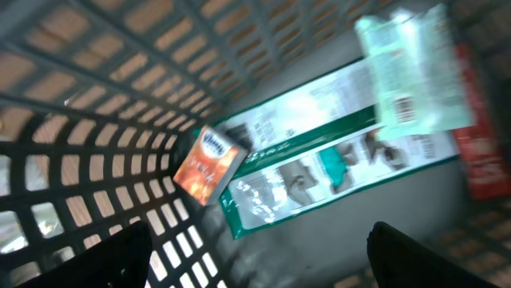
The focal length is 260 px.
the barcode at [403, 105] left/right of gripper: right
fingertip approach offset of the barcode at [403, 105] (cm): 16
